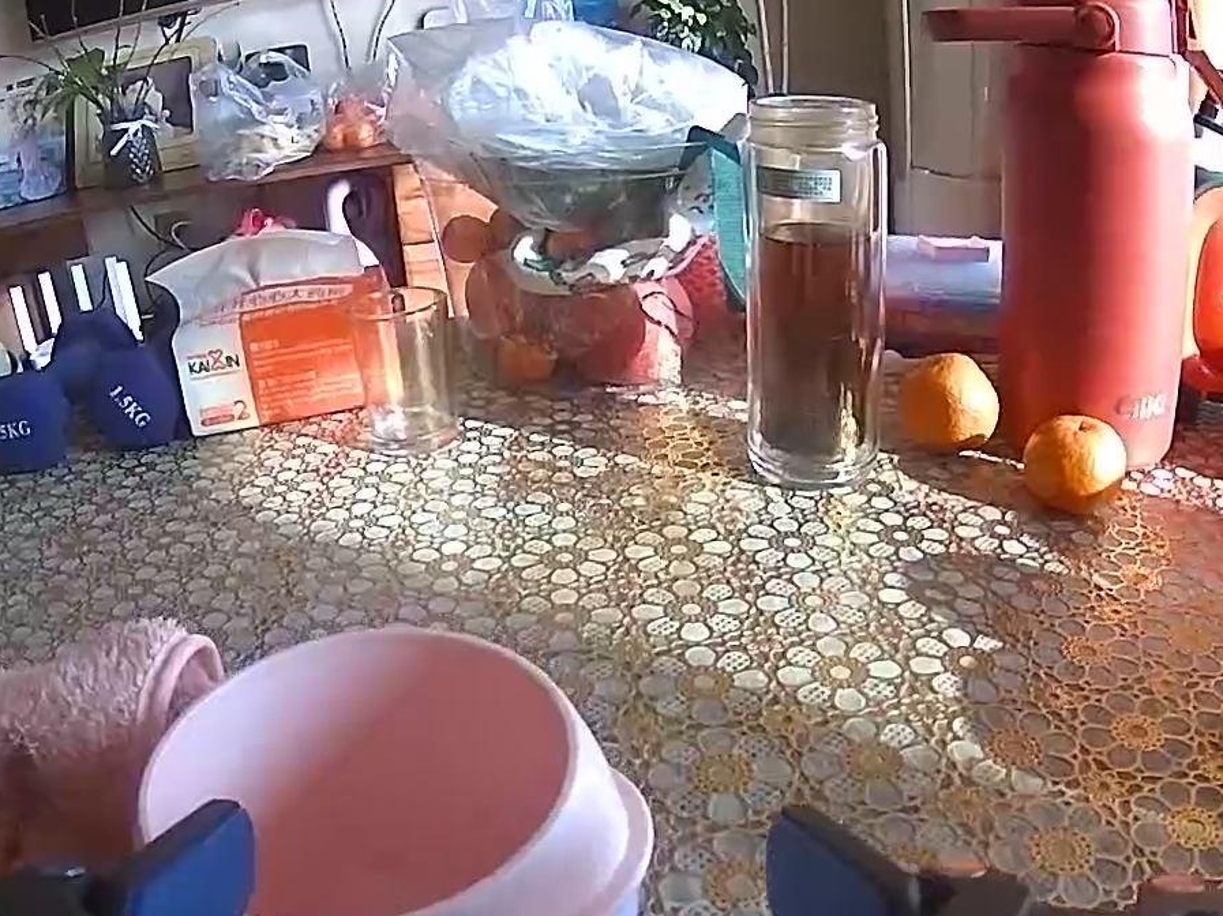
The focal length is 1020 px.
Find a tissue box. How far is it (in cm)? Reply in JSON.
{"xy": [267, 355], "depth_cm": 57.6}
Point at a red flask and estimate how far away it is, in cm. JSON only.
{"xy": [1100, 171], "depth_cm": 38.3}
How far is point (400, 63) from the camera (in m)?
0.513
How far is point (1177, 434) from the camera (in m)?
0.491
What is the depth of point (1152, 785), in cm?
27.9
